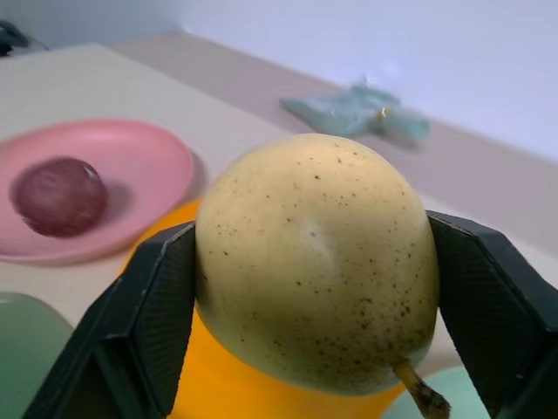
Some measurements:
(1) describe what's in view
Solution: Black gripper fingers hold a pale yellow, speckled pear-like fruit above a table with a pink plate holding a dark red-purple round item, some orange and green dishes, and a crumpled light blue-green item behind.
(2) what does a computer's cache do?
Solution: It keeps frequently used data close at hand so it can be read faster.
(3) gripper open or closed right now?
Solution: Closed around a fruit
(4) How far into the scene is the spot at [77, 243], counting from the camera? No need to be exact.
Solution: 0.25 m
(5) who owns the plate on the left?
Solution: I can't tell who owns the plate from a photo.
(6) Report the depth value at the spot at [233, 296]. No need to be exact.
Solution: 0.08 m
